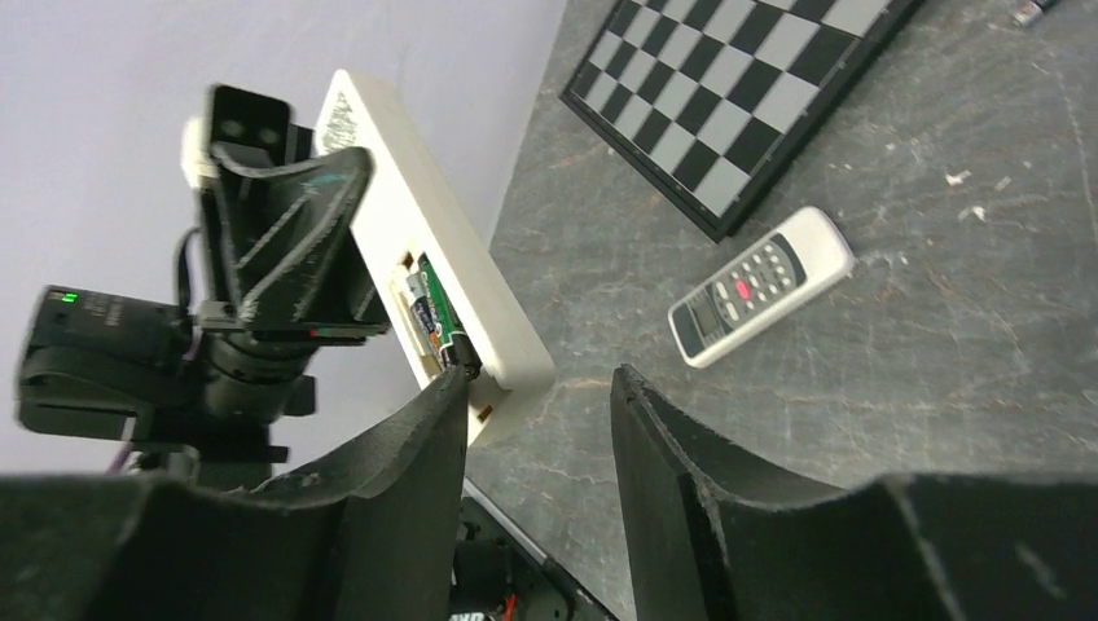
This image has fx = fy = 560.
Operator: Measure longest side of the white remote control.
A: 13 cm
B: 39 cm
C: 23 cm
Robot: A
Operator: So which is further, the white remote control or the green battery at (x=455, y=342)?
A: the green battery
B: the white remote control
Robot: B
